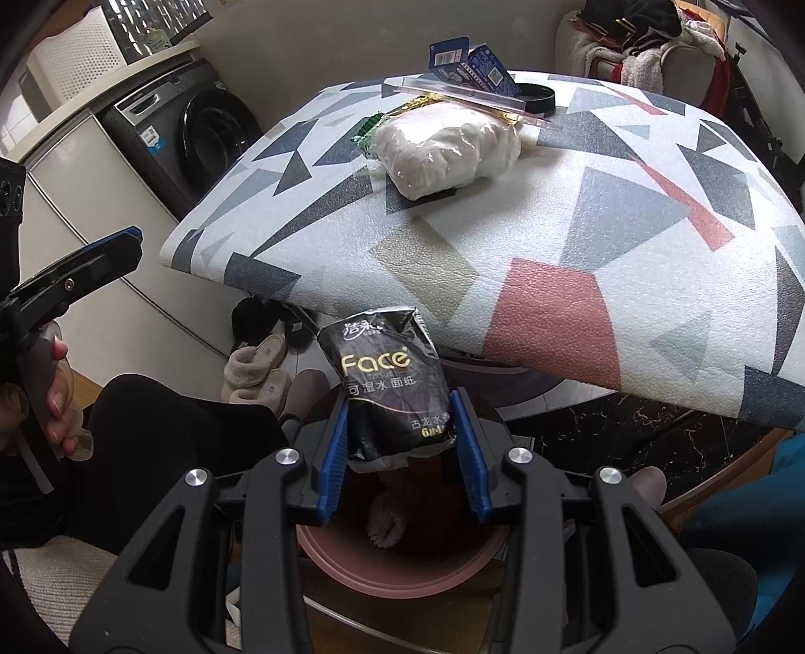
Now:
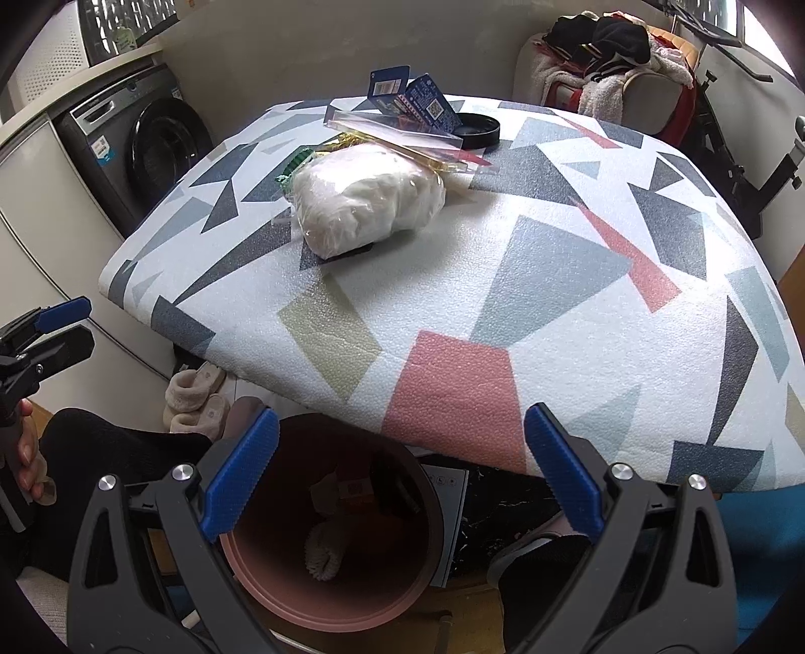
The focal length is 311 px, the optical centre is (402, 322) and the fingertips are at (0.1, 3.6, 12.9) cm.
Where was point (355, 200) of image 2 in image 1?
[443, 144]
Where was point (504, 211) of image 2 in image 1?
[571, 163]
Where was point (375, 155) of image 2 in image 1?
[452, 110]
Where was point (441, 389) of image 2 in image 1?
[539, 307]
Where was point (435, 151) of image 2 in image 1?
[505, 109]
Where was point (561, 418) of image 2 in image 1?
[648, 334]
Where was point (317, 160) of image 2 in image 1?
[397, 116]
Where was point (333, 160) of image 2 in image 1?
[413, 115]
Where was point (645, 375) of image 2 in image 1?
[713, 302]
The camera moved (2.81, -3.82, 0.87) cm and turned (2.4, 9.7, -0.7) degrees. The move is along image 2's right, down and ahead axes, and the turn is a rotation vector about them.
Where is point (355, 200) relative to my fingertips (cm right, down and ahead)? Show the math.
Match in image 1: (443, 144)
Lens distortion: too large to triangulate
Estimated depth: about 19.2 cm
Right of the camera: about -3.2 cm
Down from the camera: about -8.0 cm
From the fingertips = (right, down, depth) - fingertips = (-3.2, -8.0, 19.2) - (0.1, 3.6, 12.9) = (-3.3, -11.6, 6.3) cm
Would the fingertips close on that exact spot? no
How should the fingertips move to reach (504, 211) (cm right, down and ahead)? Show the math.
Match in image 1: (571, 163)
Lens distortion: too large to triangulate
Estimated depth: about 24.8 cm
Right of the camera: about 8.8 cm
Down from the camera: about -9.7 cm
From the fingertips = (right, down, depth) - fingertips = (8.8, -9.7, 24.8) - (0.1, 3.6, 12.9) = (8.7, -13.3, 11.9) cm
Would the fingertips close on that exact spot? no
